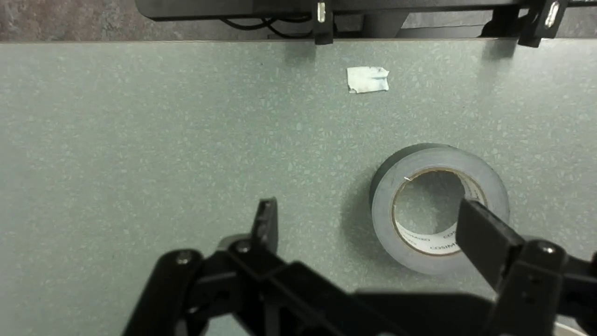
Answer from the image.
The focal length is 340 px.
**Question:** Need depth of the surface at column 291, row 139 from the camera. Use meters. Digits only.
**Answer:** 0.377

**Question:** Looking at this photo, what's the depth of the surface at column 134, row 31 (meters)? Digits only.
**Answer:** 1.199

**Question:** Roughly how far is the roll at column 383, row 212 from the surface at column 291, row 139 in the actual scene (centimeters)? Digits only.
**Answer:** 12.8

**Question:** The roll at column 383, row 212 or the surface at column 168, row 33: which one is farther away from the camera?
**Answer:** surface at column 168, row 33

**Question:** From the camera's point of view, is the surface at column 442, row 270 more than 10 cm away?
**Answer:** yes

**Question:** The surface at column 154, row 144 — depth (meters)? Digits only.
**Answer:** 0.403

